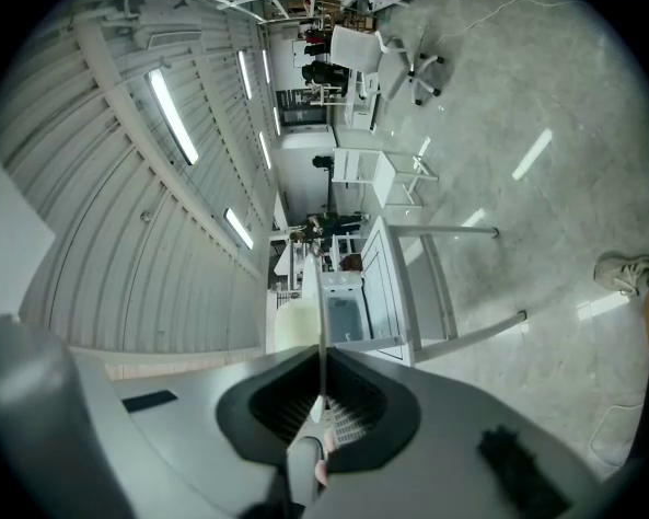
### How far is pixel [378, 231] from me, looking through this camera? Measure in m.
Pixel [378, 231] has a depth from the camera of 0.68 m.

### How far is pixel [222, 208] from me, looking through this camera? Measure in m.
Pixel [222, 208] has a depth from the camera of 2.82 m.

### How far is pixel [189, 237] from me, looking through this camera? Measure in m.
Pixel [189, 237] has a depth from the camera of 1.96 m.

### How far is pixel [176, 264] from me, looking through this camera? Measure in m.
Pixel [176, 264] has a depth from the camera of 1.68 m.

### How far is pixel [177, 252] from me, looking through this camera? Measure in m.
Pixel [177, 252] has a depth from the camera of 1.71 m.

